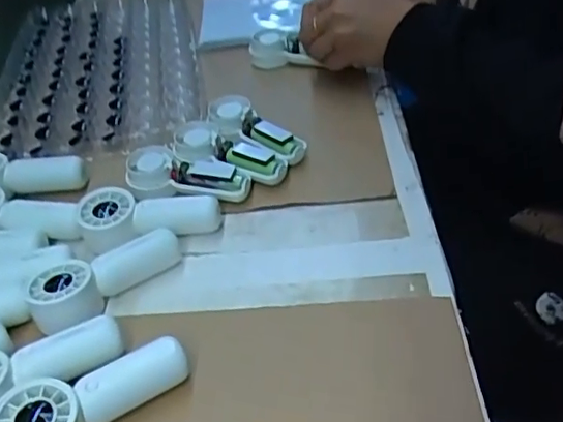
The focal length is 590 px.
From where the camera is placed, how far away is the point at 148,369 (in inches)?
13.66

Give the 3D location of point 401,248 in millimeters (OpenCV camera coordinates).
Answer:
(89, 28, 443)

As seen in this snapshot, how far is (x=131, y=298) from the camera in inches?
16.99

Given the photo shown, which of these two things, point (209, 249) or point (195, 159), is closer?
point (209, 249)

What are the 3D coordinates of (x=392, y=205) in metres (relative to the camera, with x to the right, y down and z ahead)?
(0.089, -0.005, 0.474)

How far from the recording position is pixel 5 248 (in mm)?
451

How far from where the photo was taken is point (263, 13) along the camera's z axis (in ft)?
2.782

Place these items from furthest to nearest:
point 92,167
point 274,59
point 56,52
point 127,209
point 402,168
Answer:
point 56,52, point 274,59, point 92,167, point 402,168, point 127,209

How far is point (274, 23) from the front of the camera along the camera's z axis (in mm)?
851

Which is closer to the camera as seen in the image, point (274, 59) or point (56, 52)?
point (274, 59)

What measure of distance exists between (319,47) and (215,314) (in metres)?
0.308

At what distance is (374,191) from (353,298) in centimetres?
11.4

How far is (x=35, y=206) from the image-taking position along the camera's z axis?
48.7cm

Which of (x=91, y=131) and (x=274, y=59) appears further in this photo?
(x=274, y=59)

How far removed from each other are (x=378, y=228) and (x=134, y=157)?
217 mm

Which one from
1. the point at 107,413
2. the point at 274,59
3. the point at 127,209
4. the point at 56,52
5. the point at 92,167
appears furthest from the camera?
the point at 56,52

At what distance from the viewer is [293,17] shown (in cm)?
82.9

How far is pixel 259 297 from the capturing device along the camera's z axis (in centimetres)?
42.1

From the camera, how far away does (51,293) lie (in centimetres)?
40.0

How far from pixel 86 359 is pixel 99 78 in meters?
0.410

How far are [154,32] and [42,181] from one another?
312 mm

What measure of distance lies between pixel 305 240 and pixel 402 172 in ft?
0.372

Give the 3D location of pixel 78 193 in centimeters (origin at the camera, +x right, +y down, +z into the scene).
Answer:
(-18.4, -1.5, 53.5)
